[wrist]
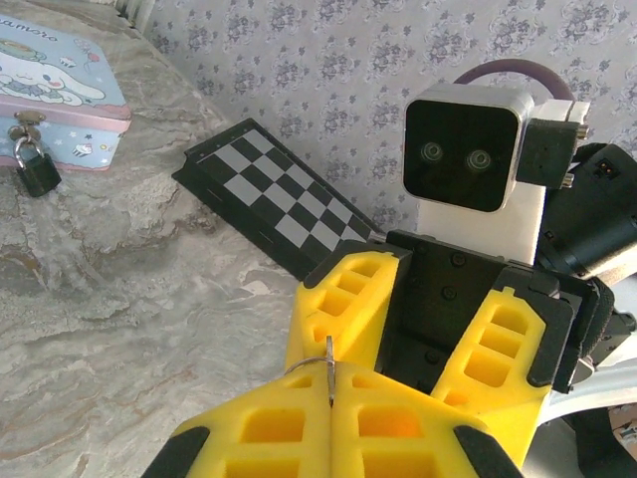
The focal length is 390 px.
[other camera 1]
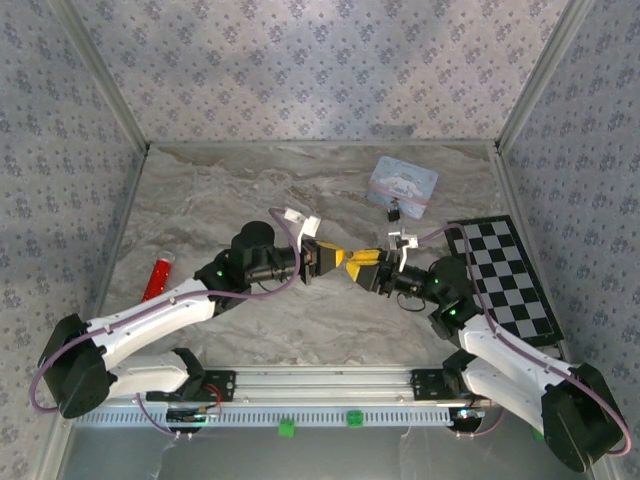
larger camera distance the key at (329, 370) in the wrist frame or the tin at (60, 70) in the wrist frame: The tin.
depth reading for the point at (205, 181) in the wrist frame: 47 cm.
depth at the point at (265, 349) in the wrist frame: 41 cm.
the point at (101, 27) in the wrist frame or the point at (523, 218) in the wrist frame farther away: The point at (101, 27) in the wrist frame.
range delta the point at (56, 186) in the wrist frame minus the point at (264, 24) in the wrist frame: -27 cm.
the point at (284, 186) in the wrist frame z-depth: 55 cm.
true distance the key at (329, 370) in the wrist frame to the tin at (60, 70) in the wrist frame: 43 cm.
